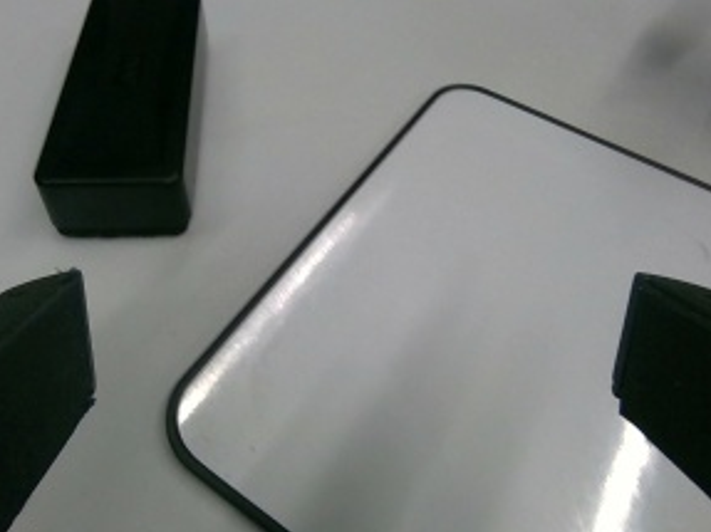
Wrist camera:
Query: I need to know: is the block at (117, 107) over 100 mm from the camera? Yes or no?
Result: yes
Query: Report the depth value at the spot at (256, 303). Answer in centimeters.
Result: The spot at (256, 303) has a depth from the camera of 18.2 cm.
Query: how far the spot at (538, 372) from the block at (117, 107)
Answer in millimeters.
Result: A string stretched from the spot at (538, 372) to the block at (117, 107) would measure 173 mm.
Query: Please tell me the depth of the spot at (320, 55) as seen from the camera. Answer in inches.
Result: Along the camera's viewing axis, the spot at (320, 55) is 10.5 in out.
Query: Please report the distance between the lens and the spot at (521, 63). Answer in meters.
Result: The range from the camera to the spot at (521, 63) is 0.281 m.
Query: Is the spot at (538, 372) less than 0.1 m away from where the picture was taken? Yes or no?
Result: no
